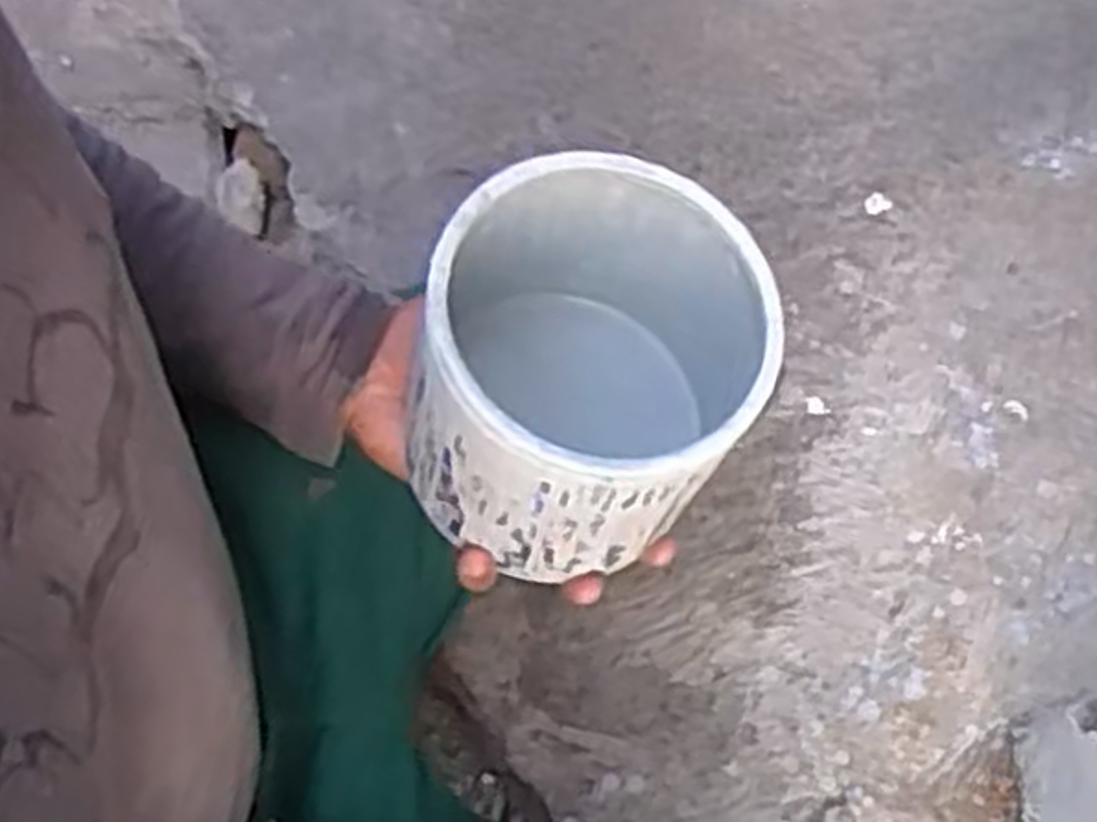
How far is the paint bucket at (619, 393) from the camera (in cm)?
50.4
